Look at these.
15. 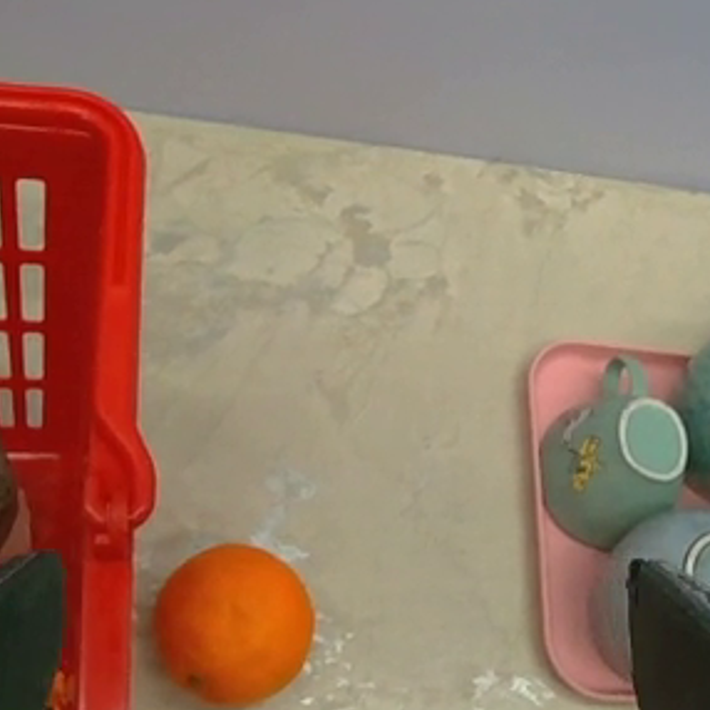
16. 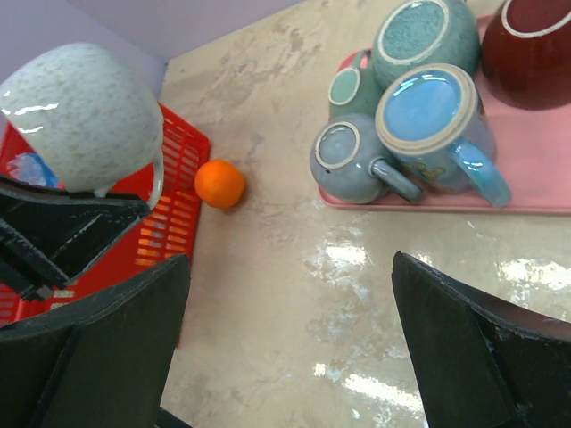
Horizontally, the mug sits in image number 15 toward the right.
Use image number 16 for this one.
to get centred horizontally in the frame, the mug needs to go left.
